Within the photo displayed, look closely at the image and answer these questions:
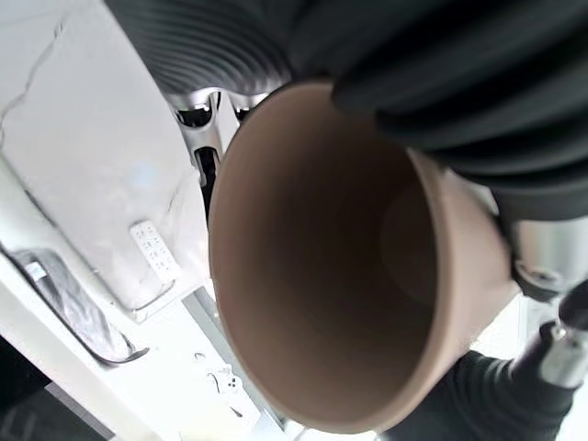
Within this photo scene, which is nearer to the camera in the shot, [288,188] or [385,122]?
[385,122]

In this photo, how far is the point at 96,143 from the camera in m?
0.814

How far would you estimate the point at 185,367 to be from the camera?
0.911 meters

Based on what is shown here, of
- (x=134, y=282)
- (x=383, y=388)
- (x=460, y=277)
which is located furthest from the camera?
(x=134, y=282)

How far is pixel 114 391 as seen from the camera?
423mm

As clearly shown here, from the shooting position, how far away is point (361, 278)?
143 millimetres

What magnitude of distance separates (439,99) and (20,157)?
101.0 cm

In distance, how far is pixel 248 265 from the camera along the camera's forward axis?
0.385 ft

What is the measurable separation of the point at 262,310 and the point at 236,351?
1.8 centimetres

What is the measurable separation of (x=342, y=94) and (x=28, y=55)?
3.370ft

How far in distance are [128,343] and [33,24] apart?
2.685ft

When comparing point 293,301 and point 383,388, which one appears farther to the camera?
point 293,301

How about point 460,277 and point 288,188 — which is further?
point 288,188

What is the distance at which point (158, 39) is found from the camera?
0.245ft

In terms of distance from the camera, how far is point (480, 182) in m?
0.063

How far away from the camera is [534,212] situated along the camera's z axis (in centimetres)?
6.9

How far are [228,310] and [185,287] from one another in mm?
1000

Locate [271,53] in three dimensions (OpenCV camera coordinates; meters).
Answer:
(-0.007, -0.046, 0.072)

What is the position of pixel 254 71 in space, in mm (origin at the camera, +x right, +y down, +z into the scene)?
(-12, -47, 80)

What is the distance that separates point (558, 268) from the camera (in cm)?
8.3

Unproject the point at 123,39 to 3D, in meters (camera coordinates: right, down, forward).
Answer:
(-0.493, -0.563, 0.809)

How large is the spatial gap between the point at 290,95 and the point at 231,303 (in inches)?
2.92

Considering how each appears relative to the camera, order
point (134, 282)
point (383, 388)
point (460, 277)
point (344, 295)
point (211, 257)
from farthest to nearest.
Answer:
point (134, 282) → point (344, 295) → point (211, 257) → point (383, 388) → point (460, 277)
